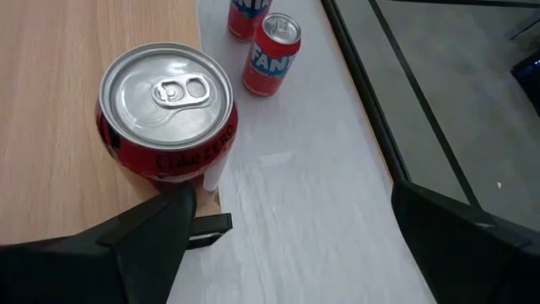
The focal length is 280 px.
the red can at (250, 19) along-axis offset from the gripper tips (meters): 0.415
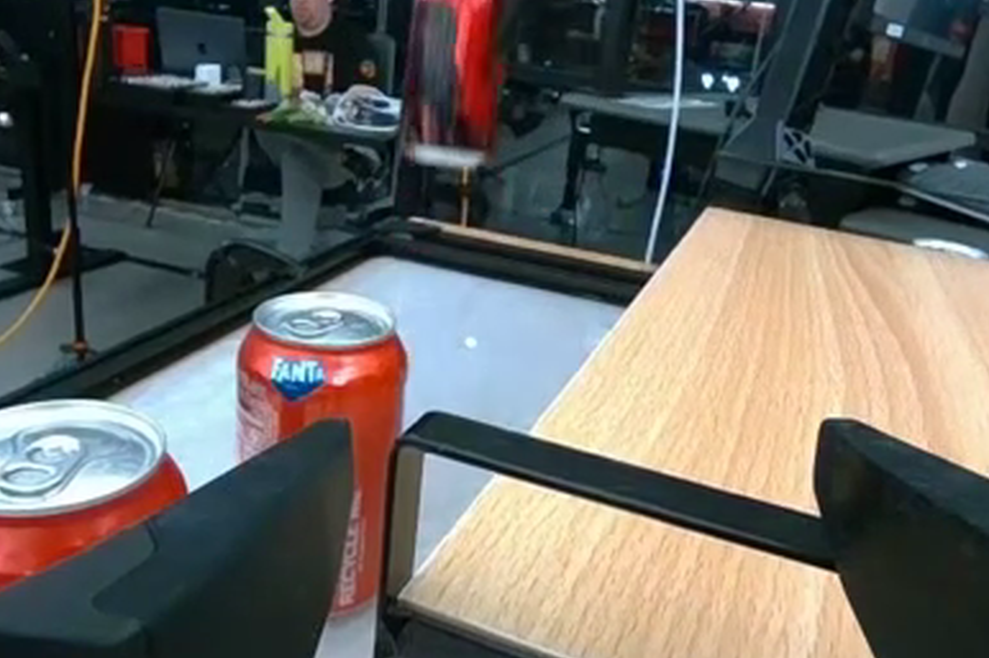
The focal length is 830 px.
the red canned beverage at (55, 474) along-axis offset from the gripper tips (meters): 0.078
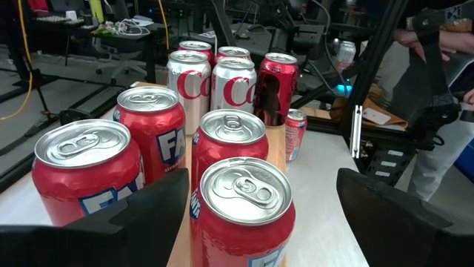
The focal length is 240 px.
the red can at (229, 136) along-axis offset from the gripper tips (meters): 0.077
